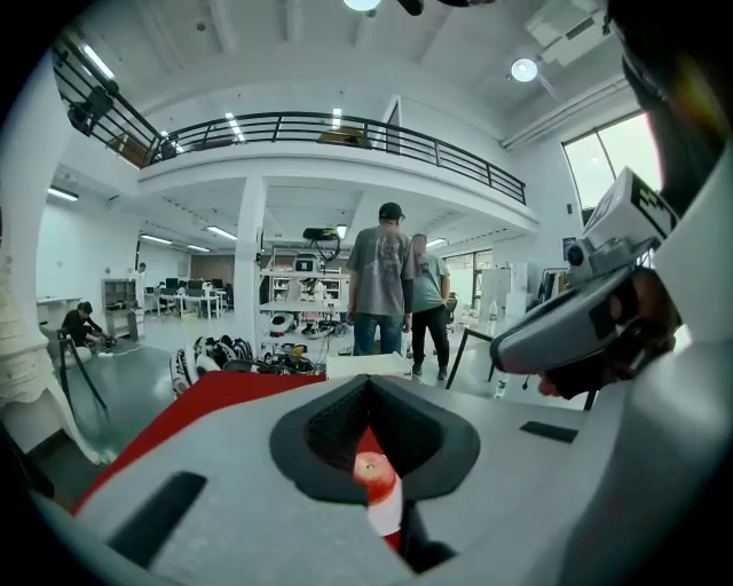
Give the depth of point (442,362) relative to the camera.
Options: 3.40 metres | 1.00 metres | 1.85 metres | 6.26 metres
1.85 metres
Give the depth of point (511,279) relative to the camera.
Options: 3.27 metres | 1.57 metres | 2.27 metres
3.27 metres
Give the depth of point (299,158) relative to the camera.
Options: 1.82 metres | 1.07 metres
1.82 metres
Give the depth of point (410,250) relative to the camera.
Options: 0.77 metres | 1.23 metres
1.23 metres
Give the depth of point (252,291) relative to the camera.
Options: 3.37 metres | 1.83 metres
1.83 metres
Give the depth of point (396,156) relative to the camera.
Options: 0.43 metres | 0.92 metres | 0.20 metres | 2.00 metres
2.00 metres
Let me know the depth of point (495,247).
Options: 2.36 metres | 4.12 metres
4.12 metres
How much is the distance from point (396,156) to point (410,250)?
Options: 16.81 metres | 3.69 metres | 7.88 metres | 1.73 metres
1.73 metres
